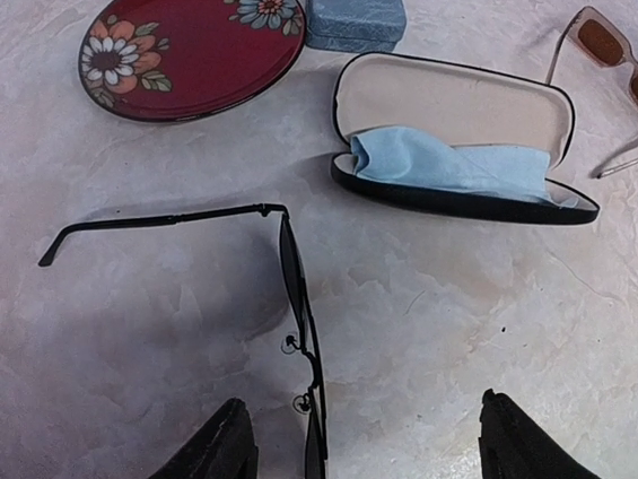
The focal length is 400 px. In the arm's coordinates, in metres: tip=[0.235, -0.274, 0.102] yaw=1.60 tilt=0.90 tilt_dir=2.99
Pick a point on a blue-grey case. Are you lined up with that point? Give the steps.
Blue-grey case: pixel (355, 5)
Spot straight below the gripper: (325, 405)
Gap right in the picture: about 0.010 m
Gap up in the picture: about 0.242 m
Picture right, in the arm's axes = (cos(yaw), sin(yaw)) = (cos(1.60), sin(1.60)) = (-0.029, 1.000)
Picture up, in the arm's axes = (-sin(yaw), cos(yaw)) = (-1.000, -0.029)
Move = gap right * picture right + gap up * picture up = 0.010 * (-0.029, 1.000) + 0.242 * (-1.000, -0.029) = (-0.242, 0.003) m
Goal = tip + move = (0.235, -0.274) + (-0.242, 0.003) = (-0.007, -0.271) m
Length of the move = sqrt((-0.242)^2 + 0.003^2) = 0.242 m
Lined up (within 0.02 m)? 0.242 >= 0.02, so no
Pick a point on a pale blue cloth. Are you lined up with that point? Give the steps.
Pale blue cloth: pixel (398, 154)
Spot straight below the gripper: (325, 405)
Gap right in the picture: about 0.036 m
Gap up in the picture: about 0.129 m
Picture right, in the arm's axes = (cos(yaw), sin(yaw)) = (cos(1.60), sin(1.60)) = (-0.029, 1.000)
Picture up, in the arm's axes = (-sin(yaw), cos(yaw)) = (-1.000, -0.029)
Move = gap right * picture right + gap up * picture up = 0.036 * (-0.029, 1.000) + 0.129 * (-1.000, -0.029) = (-0.130, 0.032) m
Goal = tip + move = (0.235, -0.274) + (-0.130, 0.032) = (0.105, -0.242) m
Length of the move = sqrt((-0.130)^2 + 0.032^2) = 0.134 m
Lined up (within 0.02 m)? 0.134 >= 0.02, so no
